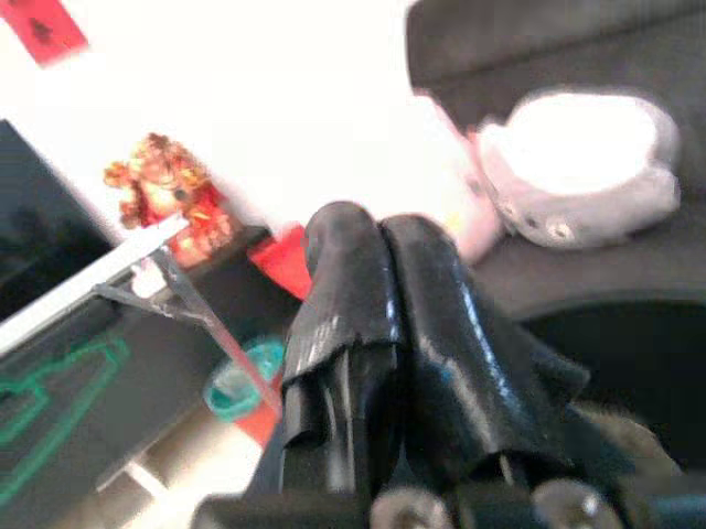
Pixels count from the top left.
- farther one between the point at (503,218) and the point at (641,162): the point at (503,218)
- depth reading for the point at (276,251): 39 inches
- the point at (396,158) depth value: 35 inches
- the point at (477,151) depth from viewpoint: 35 inches
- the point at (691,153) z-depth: 30 inches
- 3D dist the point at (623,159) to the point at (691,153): 7 inches
